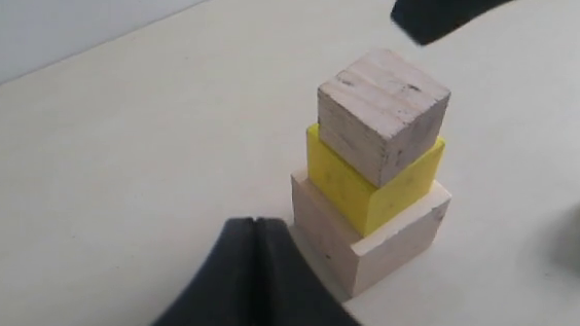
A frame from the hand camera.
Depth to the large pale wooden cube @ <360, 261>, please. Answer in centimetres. 33.3 centimetres
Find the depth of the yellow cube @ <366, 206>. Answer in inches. 11.8 inches
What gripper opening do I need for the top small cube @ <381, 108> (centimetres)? 6.8 centimetres
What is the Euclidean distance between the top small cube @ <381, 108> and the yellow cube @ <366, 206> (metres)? 0.069 metres
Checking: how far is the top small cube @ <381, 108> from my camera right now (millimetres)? 262 millimetres
